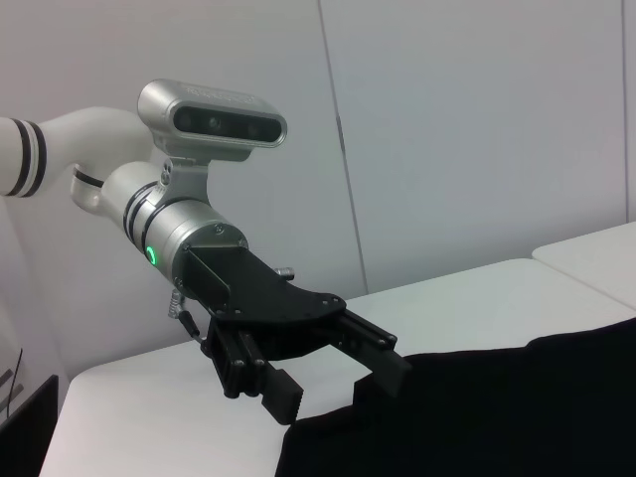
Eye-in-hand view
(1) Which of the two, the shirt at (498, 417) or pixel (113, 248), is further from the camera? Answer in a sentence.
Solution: From the camera's viewpoint, the farther of the shirt at (498, 417) and pixel (113, 248) is pixel (113, 248).
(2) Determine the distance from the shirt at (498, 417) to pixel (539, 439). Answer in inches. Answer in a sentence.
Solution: As the crow flies, the shirt at (498, 417) to pixel (539, 439) is 1.5 in.
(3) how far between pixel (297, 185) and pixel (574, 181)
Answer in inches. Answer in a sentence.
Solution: Measured in 3D, the distance from pixel (297, 185) to pixel (574, 181) is 15.5 in.
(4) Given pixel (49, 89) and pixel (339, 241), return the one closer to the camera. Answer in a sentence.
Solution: Of pixel (49, 89) and pixel (339, 241), nearest the camera position is pixel (49, 89).
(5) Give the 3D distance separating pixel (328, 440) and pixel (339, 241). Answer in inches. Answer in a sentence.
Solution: In the real scene, pixel (328, 440) and pixel (339, 241) are separated by 14.4 in, point to point.
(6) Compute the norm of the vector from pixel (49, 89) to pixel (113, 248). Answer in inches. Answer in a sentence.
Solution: A string stretched from pixel (49, 89) to pixel (113, 248) would measure 7.8 in.
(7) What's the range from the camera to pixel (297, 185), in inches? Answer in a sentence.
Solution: In camera coordinates, pixel (297, 185) has a depth of 31.0 in.
